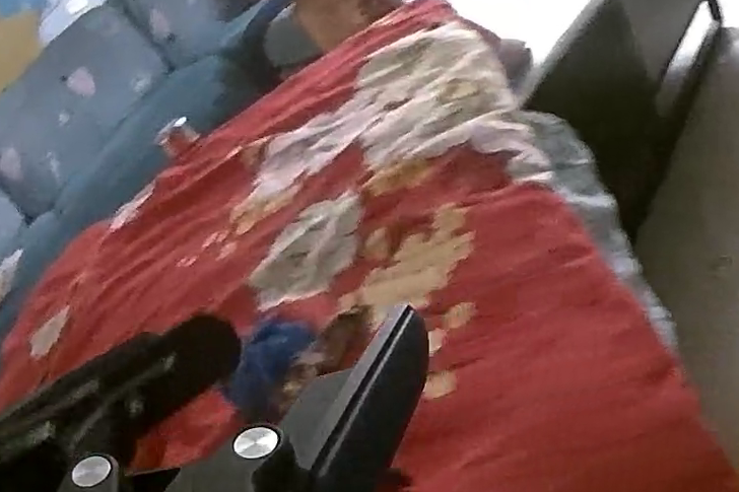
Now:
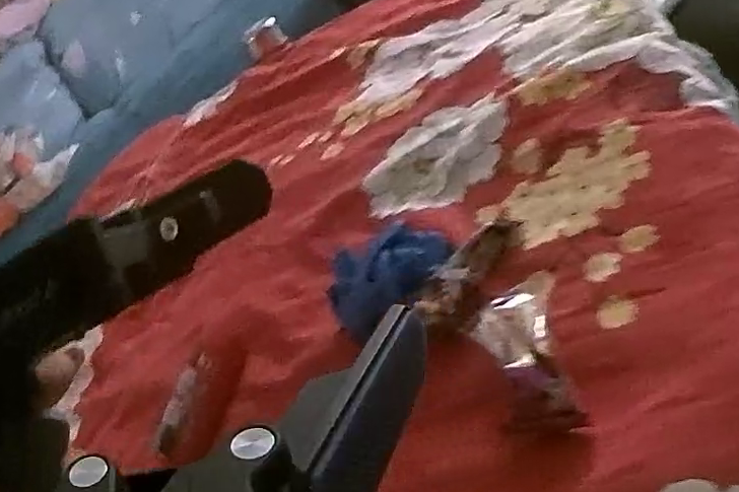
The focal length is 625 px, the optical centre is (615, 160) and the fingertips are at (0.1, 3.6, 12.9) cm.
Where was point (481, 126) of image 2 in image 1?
[341, 218]
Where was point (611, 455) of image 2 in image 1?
out of view
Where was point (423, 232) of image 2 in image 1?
[290, 323]
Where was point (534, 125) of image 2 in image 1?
[383, 214]
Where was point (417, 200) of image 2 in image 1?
[293, 291]
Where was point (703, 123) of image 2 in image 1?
[524, 198]
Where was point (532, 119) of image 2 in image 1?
[381, 208]
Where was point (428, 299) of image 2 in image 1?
[294, 382]
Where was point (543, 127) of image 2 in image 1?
[390, 215]
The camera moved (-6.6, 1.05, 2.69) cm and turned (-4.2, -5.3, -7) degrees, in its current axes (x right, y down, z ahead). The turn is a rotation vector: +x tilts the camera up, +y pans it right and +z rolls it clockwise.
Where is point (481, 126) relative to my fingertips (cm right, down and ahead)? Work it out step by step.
Same point in image 1: (341, 218)
Lens distortion: too large to triangulate
Estimated depth ~ 37.8 cm
Right of the camera = (x - centre x) * depth / focal length = (481 - 615) * 37.8 / 625 = -8.1 cm
Down from the camera = (y - centre y) * depth / focal length = (126 - 160) * 37.8 / 625 = -2.1 cm
From the fingertips = (right, down, depth) - fingertips = (-8.1, -2.1, 37.8) - (0.1, 3.6, 12.9) = (-8.2, -5.7, 24.9) cm
Between the fingers? no
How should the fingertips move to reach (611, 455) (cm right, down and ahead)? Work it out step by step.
Same point in image 1: out of view, so can't triangulate
Estimated depth ~ 19.7 cm
Right of the camera ~ -0.1 cm
Down from the camera ~ 10.2 cm
From the fingertips = (right, down, depth) - fingertips = (-0.1, 10.2, 19.7) - (0.1, 3.6, 12.9) = (-0.2, 6.6, 6.8) cm
Between the fingers? no
